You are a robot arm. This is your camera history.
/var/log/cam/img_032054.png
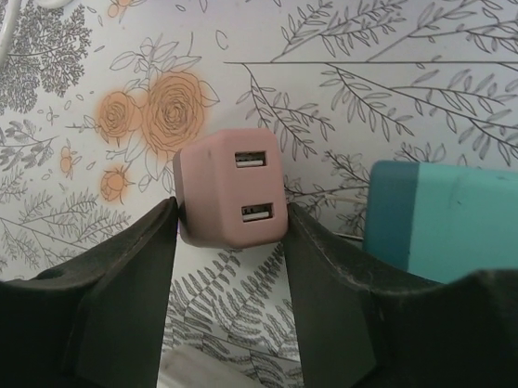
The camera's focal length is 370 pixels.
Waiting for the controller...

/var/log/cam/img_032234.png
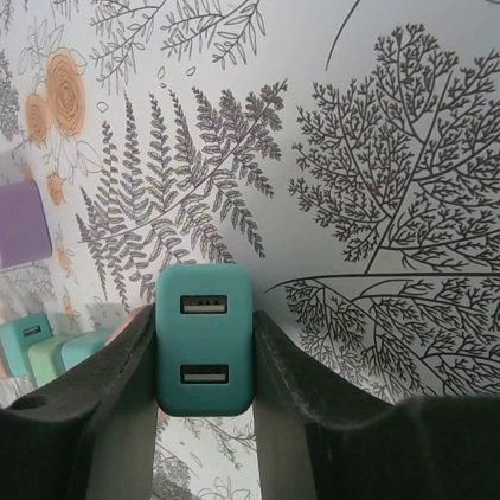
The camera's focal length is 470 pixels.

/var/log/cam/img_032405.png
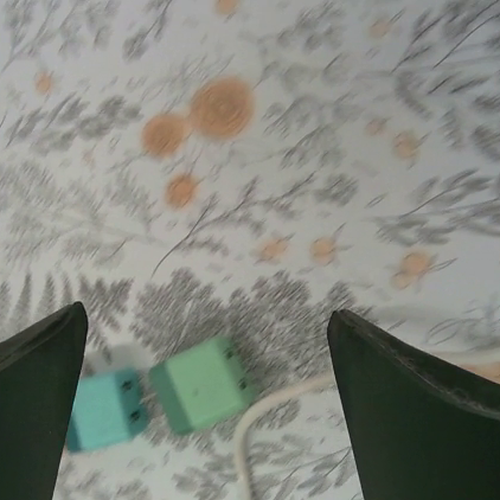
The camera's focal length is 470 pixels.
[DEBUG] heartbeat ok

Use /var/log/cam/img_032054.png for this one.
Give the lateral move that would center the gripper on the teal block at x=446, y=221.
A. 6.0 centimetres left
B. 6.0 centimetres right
B.
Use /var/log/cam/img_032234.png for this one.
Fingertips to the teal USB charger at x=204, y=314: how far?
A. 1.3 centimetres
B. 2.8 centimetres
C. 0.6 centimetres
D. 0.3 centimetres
B.
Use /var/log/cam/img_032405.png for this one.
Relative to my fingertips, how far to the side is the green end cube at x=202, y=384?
0.4 centimetres left
